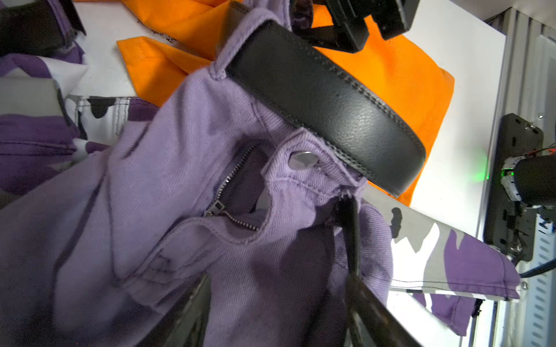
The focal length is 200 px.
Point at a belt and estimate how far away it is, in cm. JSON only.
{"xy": [325, 99], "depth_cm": 8.0}
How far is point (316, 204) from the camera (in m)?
0.105
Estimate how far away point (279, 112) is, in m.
0.086
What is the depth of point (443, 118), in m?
0.290
